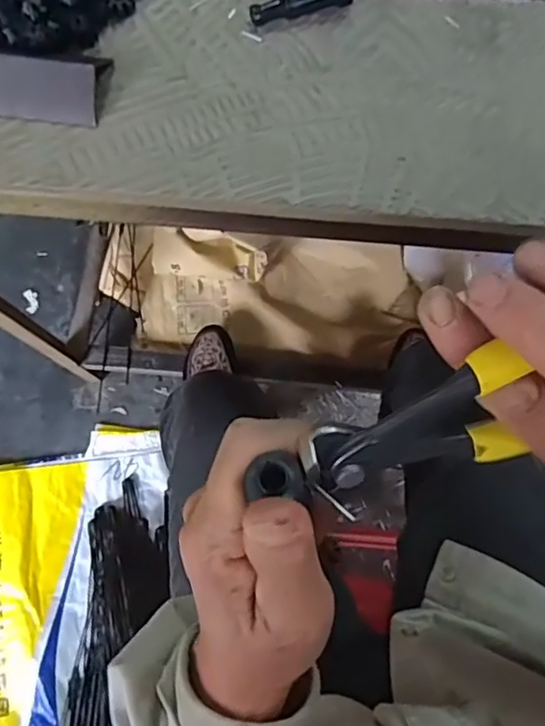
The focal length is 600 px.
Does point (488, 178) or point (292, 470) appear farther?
point (488, 178)

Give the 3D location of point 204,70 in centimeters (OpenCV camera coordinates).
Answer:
(-4.4, -18.9, 37.6)

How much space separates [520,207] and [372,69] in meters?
0.132

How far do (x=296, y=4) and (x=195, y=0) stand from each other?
0.071 metres

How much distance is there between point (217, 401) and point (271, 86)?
0.284 metres

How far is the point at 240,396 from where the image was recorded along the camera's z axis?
561 mm

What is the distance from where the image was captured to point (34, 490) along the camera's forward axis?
1108 millimetres

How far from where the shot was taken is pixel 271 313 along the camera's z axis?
1.053m

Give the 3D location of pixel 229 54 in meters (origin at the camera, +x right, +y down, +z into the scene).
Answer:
(-0.028, -0.202, 0.380)

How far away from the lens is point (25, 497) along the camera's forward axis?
110.4cm

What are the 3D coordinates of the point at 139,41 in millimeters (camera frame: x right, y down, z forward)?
(-87, -212, 383)

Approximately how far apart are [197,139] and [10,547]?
954 mm

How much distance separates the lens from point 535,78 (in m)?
0.378

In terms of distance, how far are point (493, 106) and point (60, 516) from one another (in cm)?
100.3

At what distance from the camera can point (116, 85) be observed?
14.67 inches

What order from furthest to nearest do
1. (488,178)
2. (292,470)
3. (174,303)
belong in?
1. (174,303)
2. (488,178)
3. (292,470)

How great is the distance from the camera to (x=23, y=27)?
14.02 inches

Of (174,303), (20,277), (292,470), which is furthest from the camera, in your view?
(20,277)

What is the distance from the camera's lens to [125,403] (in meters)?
1.154

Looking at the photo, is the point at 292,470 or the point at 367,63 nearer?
the point at 292,470

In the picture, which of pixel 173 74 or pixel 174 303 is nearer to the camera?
pixel 173 74

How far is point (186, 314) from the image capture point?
1066 millimetres

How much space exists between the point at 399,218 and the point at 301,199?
60 millimetres
